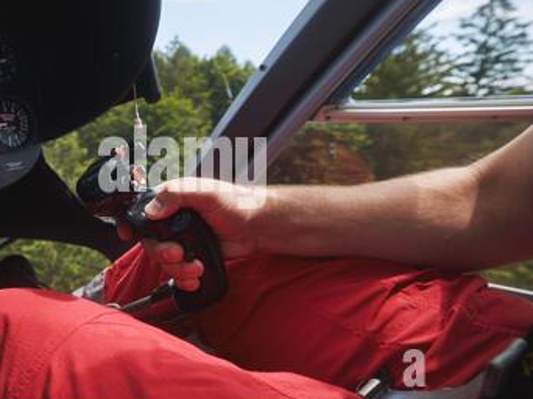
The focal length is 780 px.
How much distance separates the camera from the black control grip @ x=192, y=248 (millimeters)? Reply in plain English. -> The camera sees the black control grip @ x=192, y=248 at a depth of 709 millimeters.
